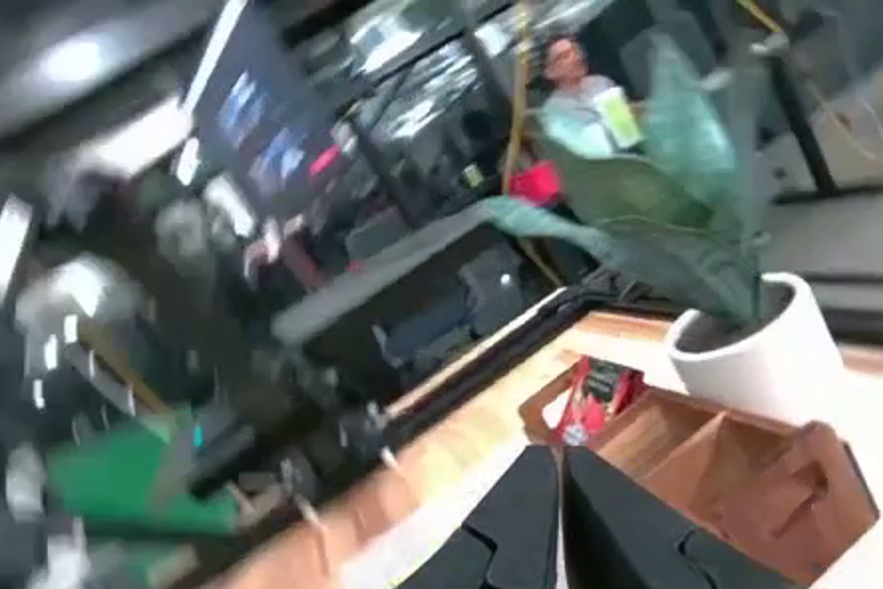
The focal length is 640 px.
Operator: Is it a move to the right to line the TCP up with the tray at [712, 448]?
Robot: yes
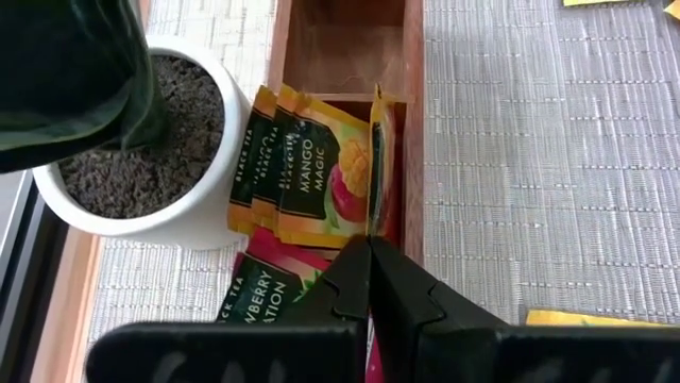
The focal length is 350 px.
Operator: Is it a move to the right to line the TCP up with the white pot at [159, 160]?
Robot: no
